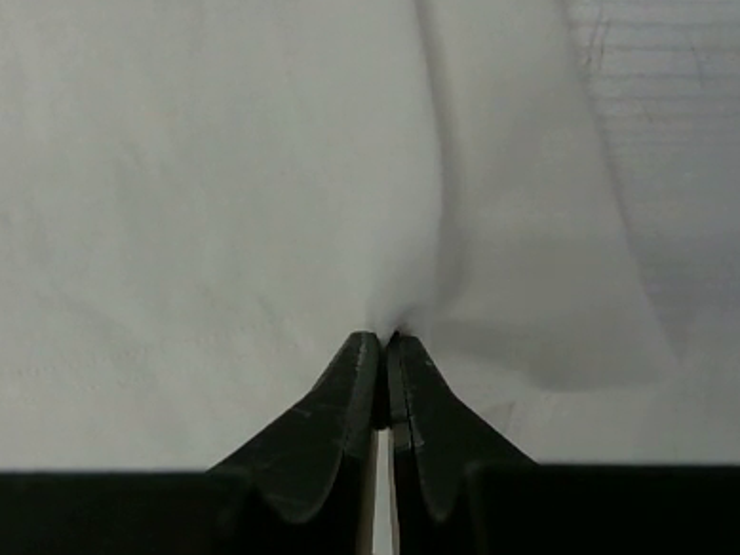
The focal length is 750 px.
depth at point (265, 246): 157 millimeters
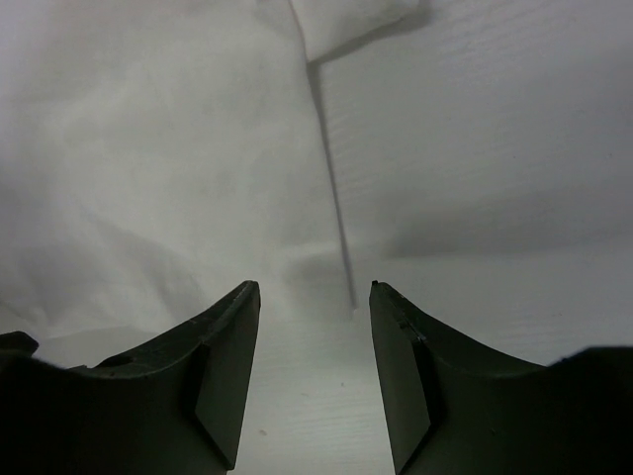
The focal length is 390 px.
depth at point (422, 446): 76 millimeters
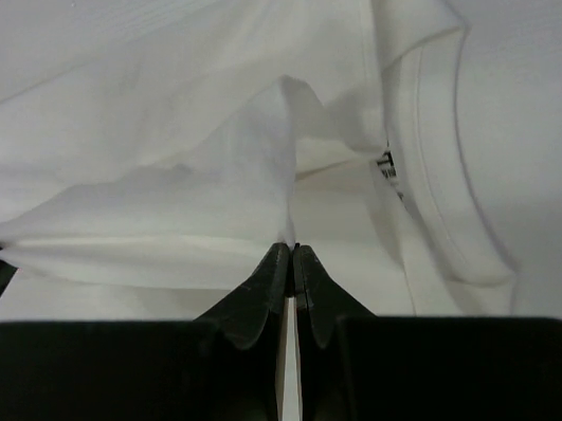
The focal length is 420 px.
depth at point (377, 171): 244 millimeters
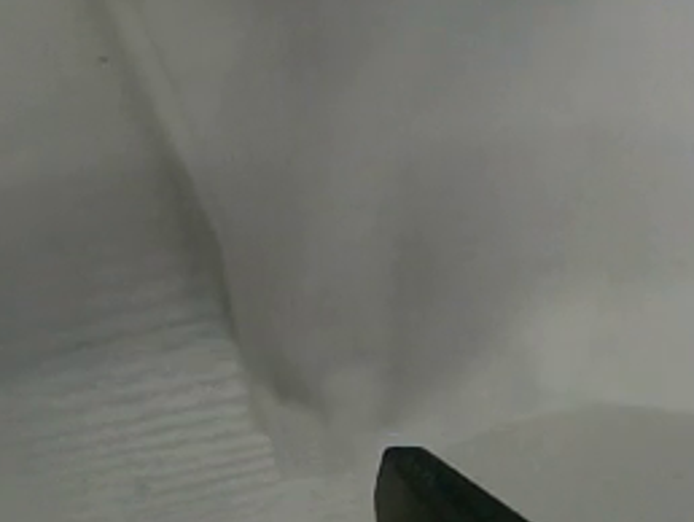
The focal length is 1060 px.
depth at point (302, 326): 154 millimeters
